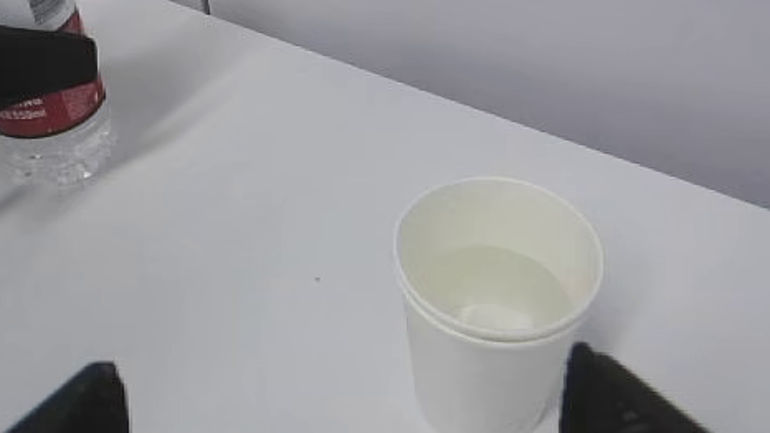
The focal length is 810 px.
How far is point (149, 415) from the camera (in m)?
0.349
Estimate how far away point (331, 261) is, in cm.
40.8
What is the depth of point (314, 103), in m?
0.503
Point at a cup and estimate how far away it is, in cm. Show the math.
Location: (498, 255)
Edges: (486, 178), (526, 432)
Size in the image = sqrt((526 - 486)^2 + (432 - 178)^2) = 257 px
Actual size ≈ 10.4 cm
Depth = focal length * actual size / size in the image = 810 * 10.4 / 257 = 32.8 cm
